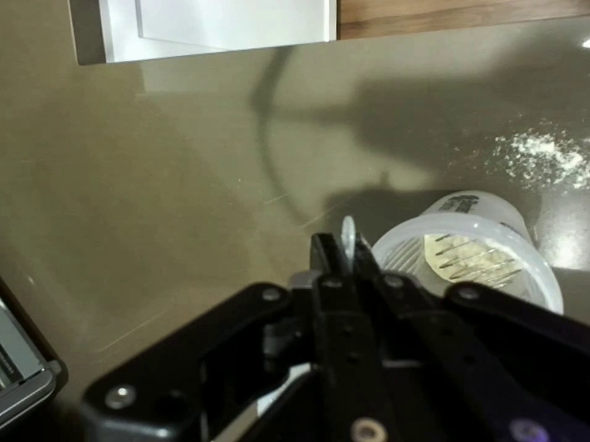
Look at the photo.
> i need the depth for the spot at pixel (381, 136)
A) 34.0 centimetres
B) 134.6 centimetres
C) 67.7 centimetres
A) 34.0 centimetres
> How far away does the spot at pixel (368, 339) sit from the point where this was shot?
A) 9.7 centimetres
B) 19.7 centimetres
A) 9.7 centimetres
> Say whether the spot at pixel (514, 183) is located less than 75 centimetres from the camera that shot this.
A) Yes
B) No
A) Yes
> Estimate the camera's range to the spot at pixel (16, 311).
A) 31.9 centimetres
B) 57.9 centimetres
B) 57.9 centimetres
> Depth check: is the spot at pixel (188, 418) in front of the spot at pixel (448, 78) from the camera's point of view?
A) No
B) Yes
B) Yes
> Tell me the distance from the camera to the spot at pixel (103, 135).
A) 76.4 centimetres
B) 27.6 centimetres
C) 127.1 centimetres
D) 45.9 centimetres
D) 45.9 centimetres
> Calculate the distance from the spot at pixel (514, 183) to the spot at pixel (16, 311).
A) 60.2 centimetres
B) 32.5 centimetres
A) 60.2 centimetres
